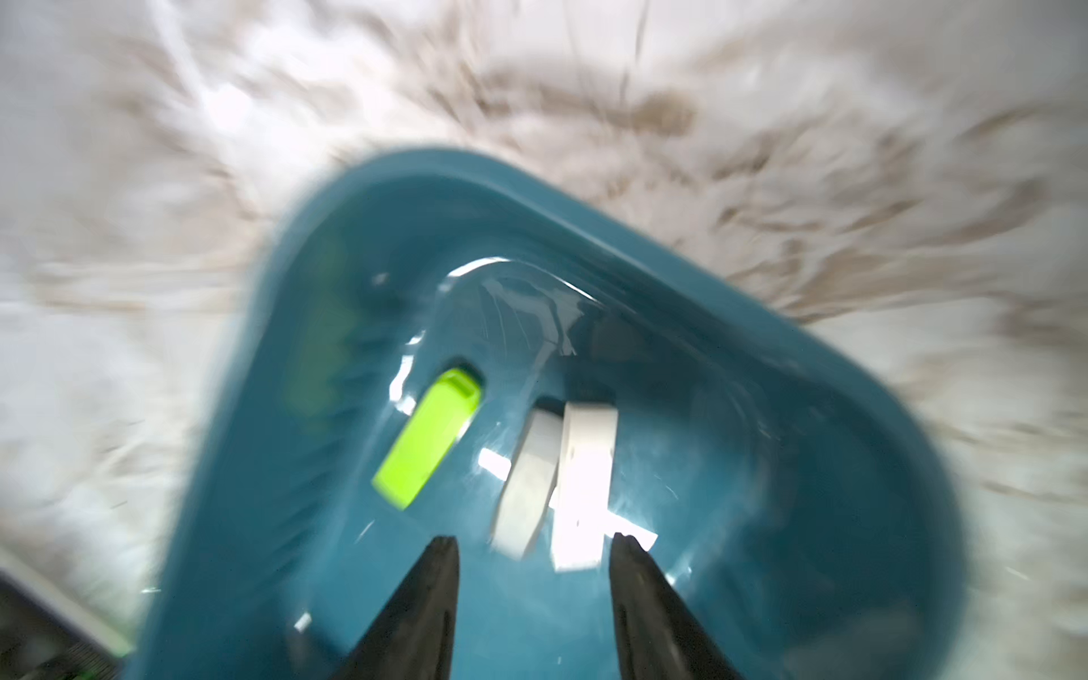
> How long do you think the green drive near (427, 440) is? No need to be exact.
Somewhere around 62 millimeters.
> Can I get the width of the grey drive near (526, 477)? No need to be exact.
Just about 18 millimeters.
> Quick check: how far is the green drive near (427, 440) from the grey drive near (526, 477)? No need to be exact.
~41 millimeters
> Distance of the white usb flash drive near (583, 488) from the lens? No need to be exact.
Looks like 137 millimeters.
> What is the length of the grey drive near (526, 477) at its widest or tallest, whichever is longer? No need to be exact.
I'd put the grey drive near (526, 477) at 58 millimeters.
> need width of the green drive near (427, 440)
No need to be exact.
I'd estimate 19 millimeters.
